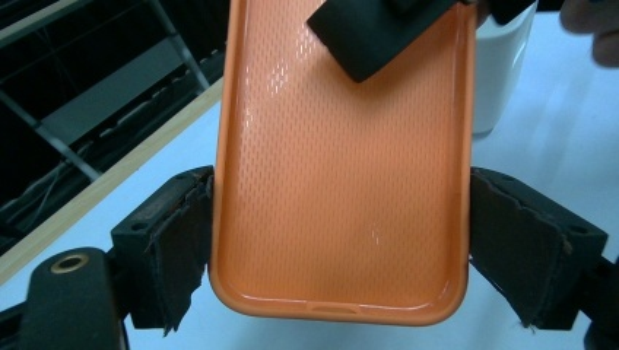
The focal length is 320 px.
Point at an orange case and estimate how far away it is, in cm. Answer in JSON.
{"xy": [340, 220], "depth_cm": 10.0}
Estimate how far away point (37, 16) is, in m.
1.083
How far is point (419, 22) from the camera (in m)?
0.079
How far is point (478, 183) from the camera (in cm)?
8.8
